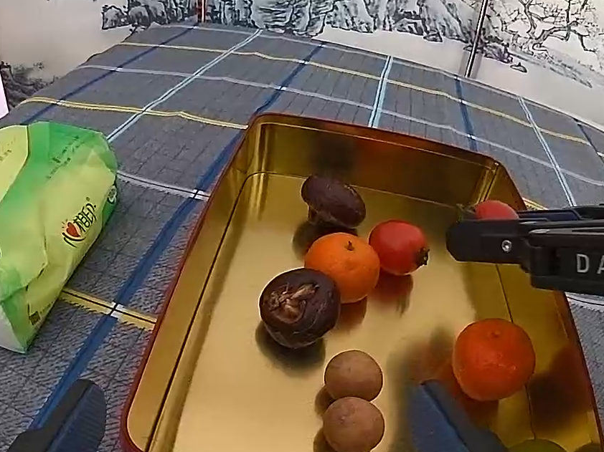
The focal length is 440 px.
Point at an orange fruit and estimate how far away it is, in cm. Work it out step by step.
Position in the image: (342, 256)
Endpoints: (319, 238), (372, 289)
Size in pixels = sqrt((372 - 319)^2 + (289 - 238)^2) = 74 px
Actual size: about 3.7 cm
Distance = focal length * actual size / size in pixels = 440 * 3.7 / 74 = 22.0 cm
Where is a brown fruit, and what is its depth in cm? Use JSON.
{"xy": [354, 372], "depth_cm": 17.3}
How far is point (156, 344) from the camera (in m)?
0.148
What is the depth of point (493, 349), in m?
0.172
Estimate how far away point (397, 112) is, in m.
0.426
